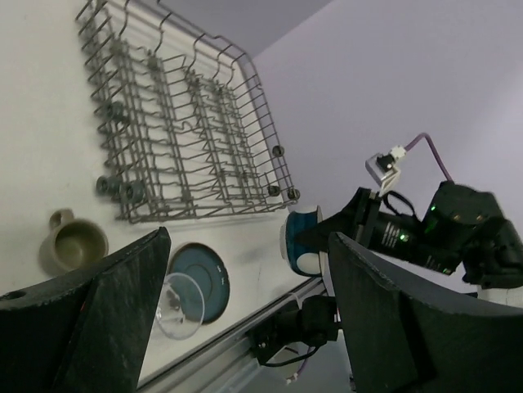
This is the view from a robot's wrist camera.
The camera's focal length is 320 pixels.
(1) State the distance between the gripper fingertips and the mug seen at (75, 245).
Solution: 0.351 metres from the fingertips.
